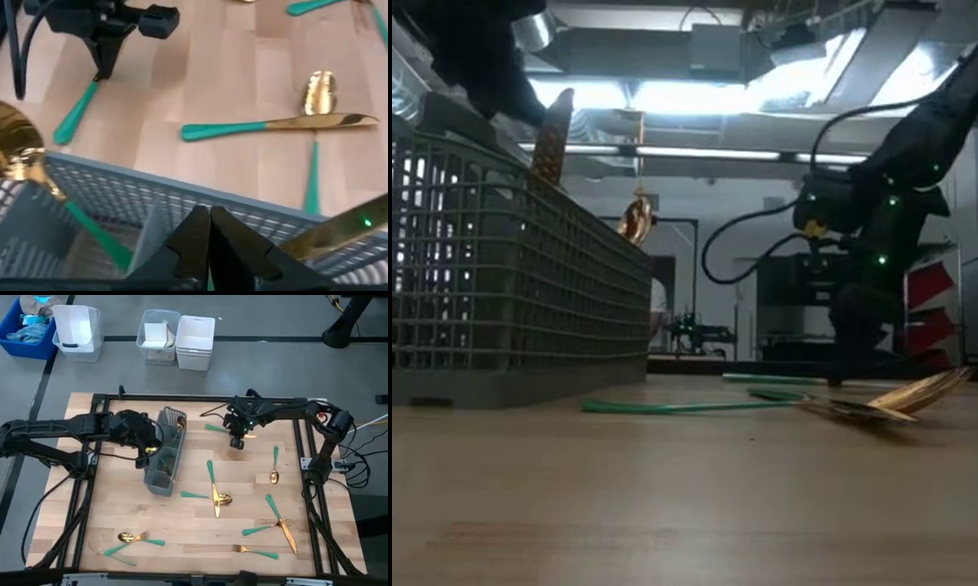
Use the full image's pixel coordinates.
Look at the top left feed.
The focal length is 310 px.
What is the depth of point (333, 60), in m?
0.415
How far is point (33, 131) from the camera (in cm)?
19.6
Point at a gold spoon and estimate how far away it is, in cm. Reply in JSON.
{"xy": [5, 147], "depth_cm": 18.8}
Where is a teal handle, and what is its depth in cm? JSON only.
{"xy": [237, 130], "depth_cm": 37.0}
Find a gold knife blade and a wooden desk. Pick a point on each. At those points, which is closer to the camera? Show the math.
Gold knife blade: at (382, 208), depth ≈ 15.1 cm
Wooden desk: at (243, 80), depth ≈ 41.0 cm
Comparison: 15.1 < 41.0
Closer to the camera: gold knife blade
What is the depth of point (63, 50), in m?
0.459
